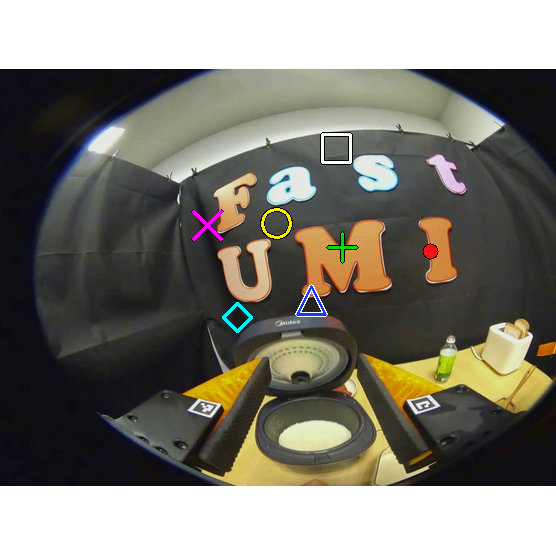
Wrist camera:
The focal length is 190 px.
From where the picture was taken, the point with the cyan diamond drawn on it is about 988 millimeters away.
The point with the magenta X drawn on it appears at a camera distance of 953 millimeters.
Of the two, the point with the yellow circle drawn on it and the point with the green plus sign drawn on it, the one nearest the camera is the point with the green plus sign drawn on it.
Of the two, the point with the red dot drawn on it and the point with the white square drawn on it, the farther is the point with the white square drawn on it.
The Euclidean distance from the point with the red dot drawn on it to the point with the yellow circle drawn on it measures 659 millimeters.
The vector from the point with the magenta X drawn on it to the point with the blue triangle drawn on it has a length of 725 millimeters.
